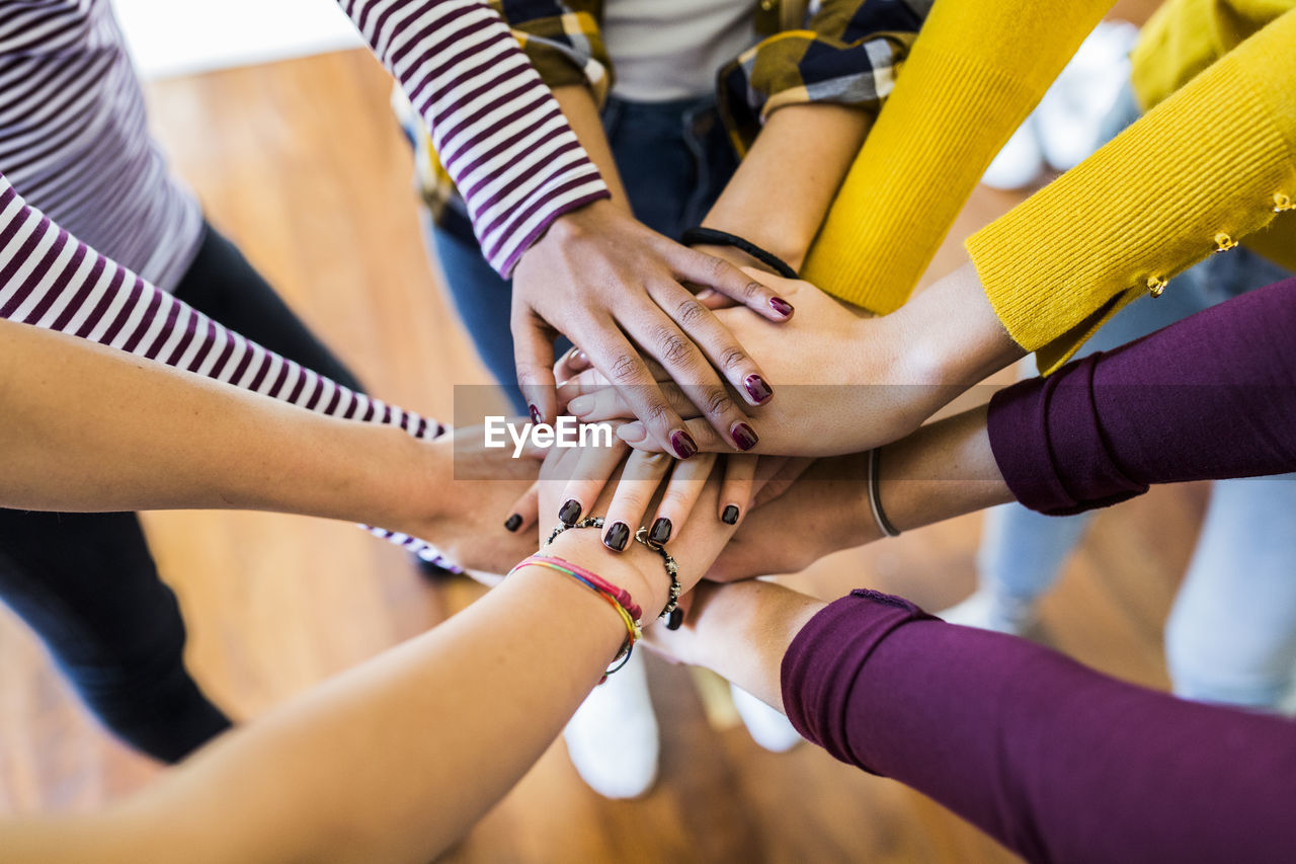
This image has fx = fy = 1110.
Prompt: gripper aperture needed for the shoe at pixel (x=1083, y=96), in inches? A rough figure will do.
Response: 3 in wide.

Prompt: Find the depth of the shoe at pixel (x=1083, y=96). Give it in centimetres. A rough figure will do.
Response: I'd say 135 cm.

